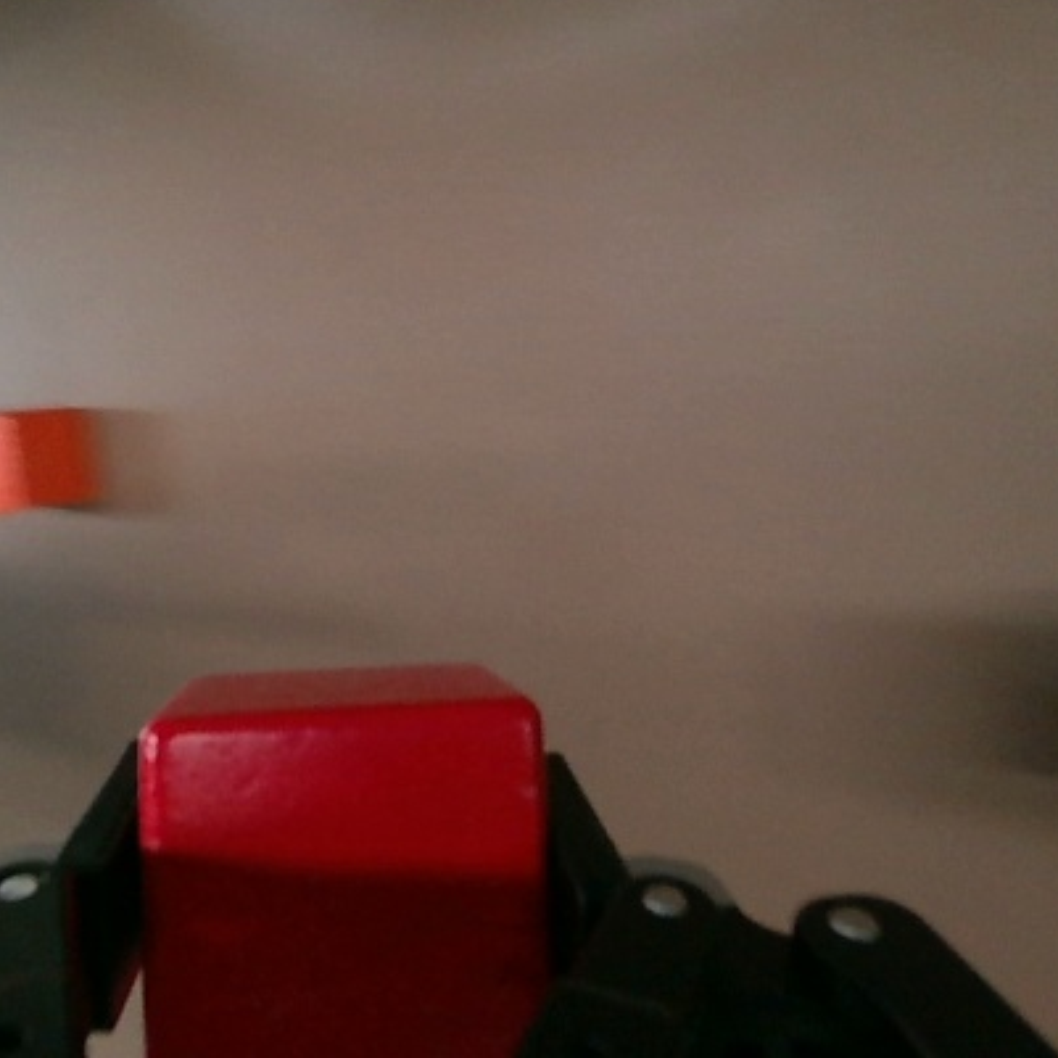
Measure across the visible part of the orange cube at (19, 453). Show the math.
Real size ≈ 5.3 cm
Edge pixels: (16, 412), (25, 507)
Size in the image = sqrt((25 - 16)^2 + (507 - 412)^2) = 95 px
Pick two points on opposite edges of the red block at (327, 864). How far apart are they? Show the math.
Real size ≈ 4.9 cm
Edge pixels: (147, 868), (545, 861)
Size in the image = sqrt((545 - 147)^2 + (868 - 861)^2) = 398 px
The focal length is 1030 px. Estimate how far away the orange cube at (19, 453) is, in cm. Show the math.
Depth = focal length * real size / size in the image = 1030 * 5.3 / 95 = 57.5 cm
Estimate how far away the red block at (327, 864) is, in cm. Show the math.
Depth = focal length * real size / size in the image = 1030 * 4.9 / 398 = 12.7 cm
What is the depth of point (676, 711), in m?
0.36
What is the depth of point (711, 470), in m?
0.34
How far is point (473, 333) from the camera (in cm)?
40.6
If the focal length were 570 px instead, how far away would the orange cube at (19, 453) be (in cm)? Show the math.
Depth = focal length * real size / size in the image = 570 * 5.3 / 95 = 31.8 cm
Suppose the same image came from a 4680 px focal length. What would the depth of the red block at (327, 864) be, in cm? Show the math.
Depth = focal length * real size / size in the image = 4680 * 4.9 / 398 = 57.6 cm
